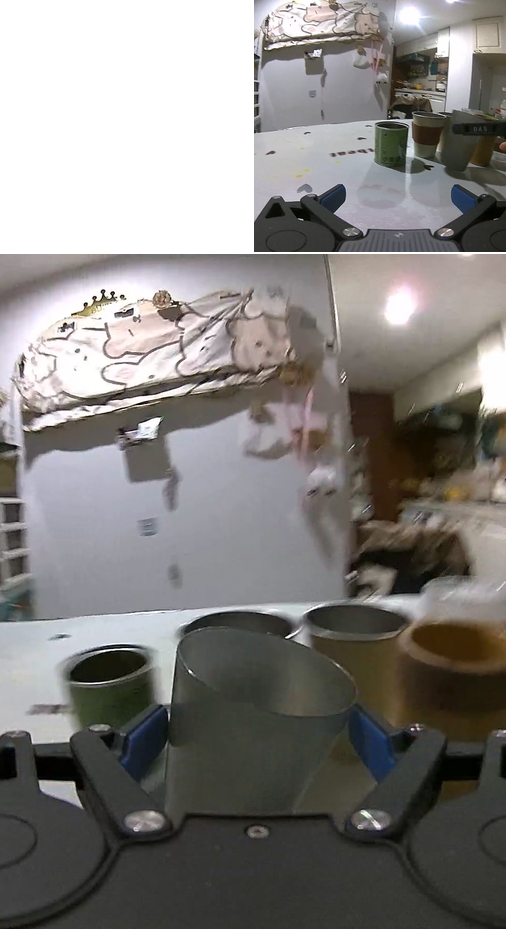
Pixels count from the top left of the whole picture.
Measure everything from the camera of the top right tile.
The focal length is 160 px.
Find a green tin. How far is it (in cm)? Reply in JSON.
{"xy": [391, 143], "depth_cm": 30.8}
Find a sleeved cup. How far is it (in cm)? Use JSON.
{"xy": [427, 134], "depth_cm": 34.9}
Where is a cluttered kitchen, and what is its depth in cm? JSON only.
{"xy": [420, 82], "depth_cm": 320.9}
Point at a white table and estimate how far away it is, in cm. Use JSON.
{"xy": [291, 163], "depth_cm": 29.5}
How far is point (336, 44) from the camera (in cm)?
96.8
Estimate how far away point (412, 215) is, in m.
0.20
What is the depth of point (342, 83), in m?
1.12
